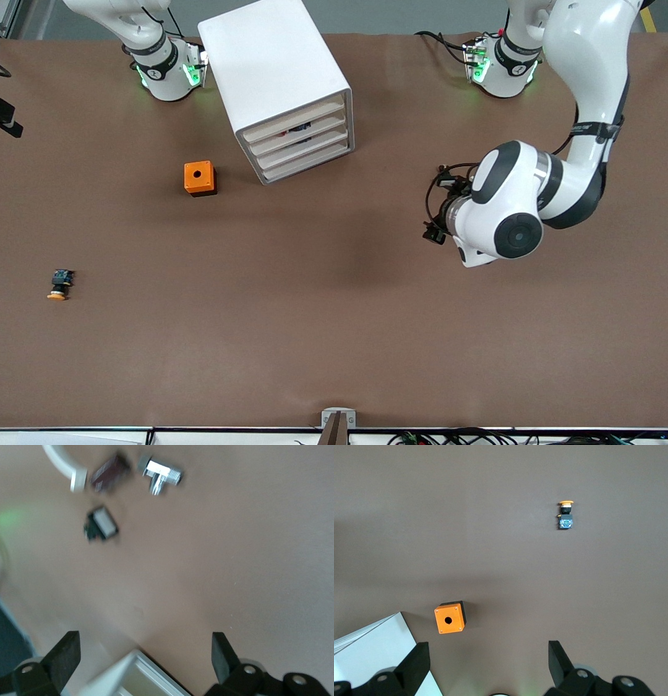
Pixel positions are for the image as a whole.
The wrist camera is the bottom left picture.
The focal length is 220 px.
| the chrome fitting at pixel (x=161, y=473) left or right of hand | Right. |
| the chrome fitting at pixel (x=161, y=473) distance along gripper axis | 130 millimetres. |
